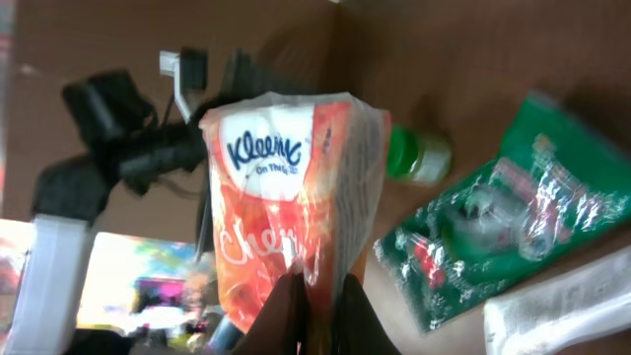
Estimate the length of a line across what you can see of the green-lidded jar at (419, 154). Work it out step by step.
Real span ≈ 6.4 cm
Opposite edges: (414, 182), (423, 134)
Apparent span = √((423 - 414)² + (182 - 134)²) = 49 px
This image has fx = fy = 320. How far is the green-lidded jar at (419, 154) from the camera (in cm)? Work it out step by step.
Depth = focal length · real span / apparent span = 320 · 6.4 / 49 = 41.8 cm
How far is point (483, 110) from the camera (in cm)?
40.0
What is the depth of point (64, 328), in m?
0.384
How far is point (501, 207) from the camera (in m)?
0.328
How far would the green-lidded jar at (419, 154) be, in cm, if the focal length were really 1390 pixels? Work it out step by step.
Depth = focal length · real span / apparent span = 1390 · 6.4 / 49 = 181.6 cm
